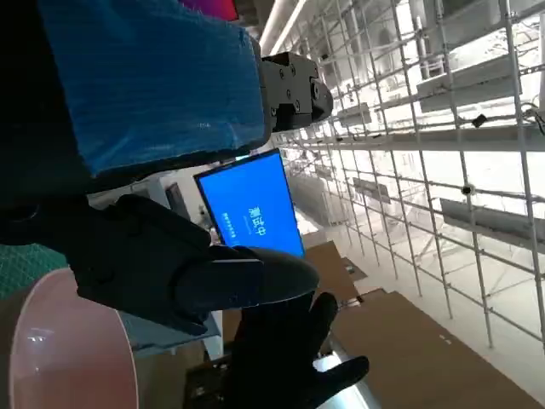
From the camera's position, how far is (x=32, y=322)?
0.993 feet

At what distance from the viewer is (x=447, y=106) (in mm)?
3187

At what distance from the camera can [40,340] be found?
0.313m

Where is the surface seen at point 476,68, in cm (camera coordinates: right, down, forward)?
(170.2, -114.7, 274.5)

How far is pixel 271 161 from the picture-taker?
1341 mm

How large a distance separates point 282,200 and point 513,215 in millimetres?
2516

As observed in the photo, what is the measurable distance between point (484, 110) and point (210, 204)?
268.7 centimetres

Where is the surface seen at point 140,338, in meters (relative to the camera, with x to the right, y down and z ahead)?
(-0.431, 0.433, 1.089)

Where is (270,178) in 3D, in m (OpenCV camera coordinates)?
(-0.004, -0.114, 1.358)

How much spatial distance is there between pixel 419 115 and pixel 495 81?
995 millimetres

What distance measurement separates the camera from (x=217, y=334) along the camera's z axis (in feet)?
3.632

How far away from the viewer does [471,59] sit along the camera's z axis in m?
2.806

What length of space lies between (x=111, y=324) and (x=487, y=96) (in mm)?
3245

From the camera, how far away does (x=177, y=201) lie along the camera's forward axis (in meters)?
1.347

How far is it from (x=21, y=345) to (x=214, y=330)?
2.773 ft

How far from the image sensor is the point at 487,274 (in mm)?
3304

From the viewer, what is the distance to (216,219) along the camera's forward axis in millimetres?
1335

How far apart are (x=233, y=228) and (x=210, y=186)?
0.659 ft
